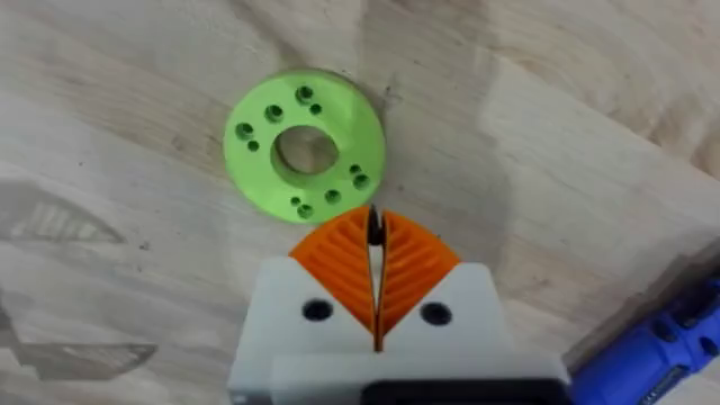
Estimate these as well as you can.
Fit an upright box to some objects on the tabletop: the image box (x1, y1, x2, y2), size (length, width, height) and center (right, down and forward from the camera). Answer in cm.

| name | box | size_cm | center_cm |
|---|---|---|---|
| green plastic disc | [224, 71, 385, 223] | [8.5, 8.3, 2.1] | [-3.0, -3.2, 23.2] |

